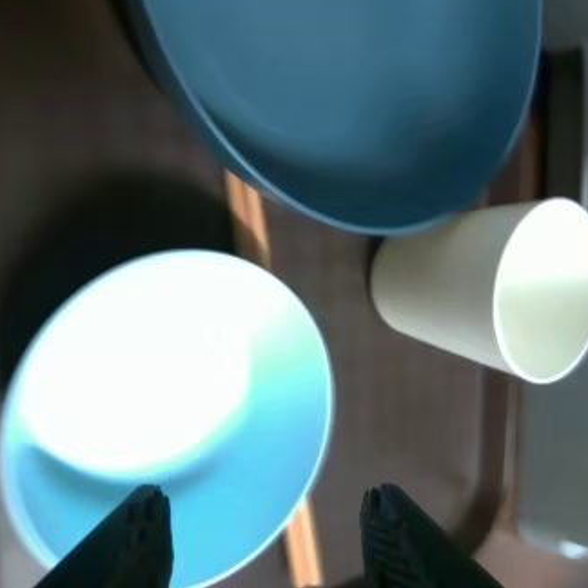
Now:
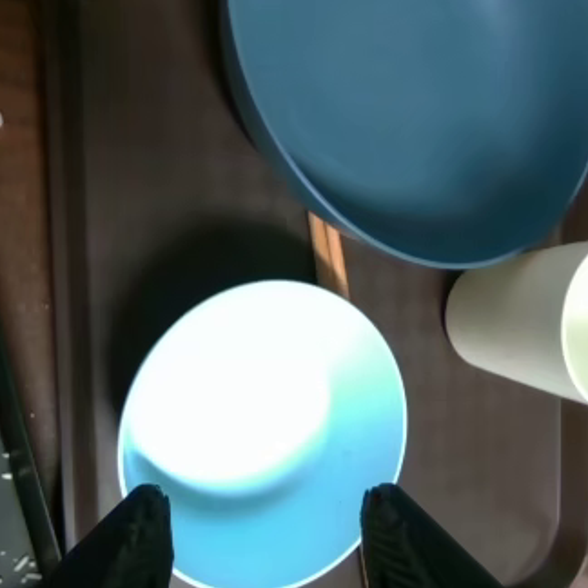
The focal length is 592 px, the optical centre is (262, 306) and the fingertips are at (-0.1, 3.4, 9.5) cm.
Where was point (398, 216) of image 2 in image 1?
[323, 176]
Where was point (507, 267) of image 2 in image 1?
[436, 231]
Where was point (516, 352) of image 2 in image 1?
[445, 321]
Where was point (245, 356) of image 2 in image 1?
[155, 333]
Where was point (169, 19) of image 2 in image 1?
out of view
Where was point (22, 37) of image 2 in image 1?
out of view
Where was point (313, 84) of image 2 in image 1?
[230, 22]
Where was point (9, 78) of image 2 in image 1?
out of view
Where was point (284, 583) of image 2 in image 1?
[203, 578]
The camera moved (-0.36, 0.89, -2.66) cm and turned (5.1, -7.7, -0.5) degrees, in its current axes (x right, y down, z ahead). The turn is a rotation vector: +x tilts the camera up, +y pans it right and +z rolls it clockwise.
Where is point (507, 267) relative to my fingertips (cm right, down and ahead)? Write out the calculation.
Same point in image 1: (436, 231)
Lens distortion: small
With the camera's turn undone = (436, 231) rotated by (-5.1, 7.7, 0.5) degrees = (525, 284)
Parallax in x = 525 - 507 = 18 px
Pixels from centre = 525 - 262 = 263 px
Depth = (focal length * move right - pixels from centre * move ahead) / parallax = (592 * (-0.36) - 263 * (-2.66)) / 18 = (-213.12 - (-699.58)) / 18 = 486.46 / 18 = 27.0 cm
Right of the camera = (x - centre x) * depth / focal length = (507 - 262) * 27.0 / 592 = 11.2 cm
Down from the camera = (y - centre y) * depth / focal length = (267 - 306) * 27.0 / 592 = -1.8 cm
From the fingertips = (right, down, depth) - fingertips = (11.2, -1.8, 27.0) - (-0.1, 3.4, 9.5) = (11.3, -5.2, 17.5) cm
Between the fingers? no
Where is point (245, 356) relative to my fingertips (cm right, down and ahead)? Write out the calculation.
Same point in image 1: (155, 333)
Lens distortion: small
With the camera's turn undone = (155, 333) rotated by (-5.1, 7.7, 0.5) degrees = (235, 385)
Parallax in y = 385 - 356 = 29 px
Pixels from centre = 385 - 306 = 79 px
Depth = (focal length * move down - pixels from centre * move ahead) / parallax = (592 * 0.89 - 79 * (-2.66)) / 29 = (526.88 - (-210.14)) / 29 = 737.02 / 29 = 25.4 cm
Right of the camera = (x - centre x) * depth / focal length = (245 - 262) * 25.4 / 592 = -0.7 cm
Down from the camera = (y - centre y) * depth / focal length = (356 - 306) * 25.4 / 592 = 2.1 cm
From the fingertips = (right, down, depth) - fingertips = (-0.7, 2.1, 25.4) - (-0.1, 3.4, 9.5) = (-0.6, -1.3, 15.9) cm
Between the fingers? no
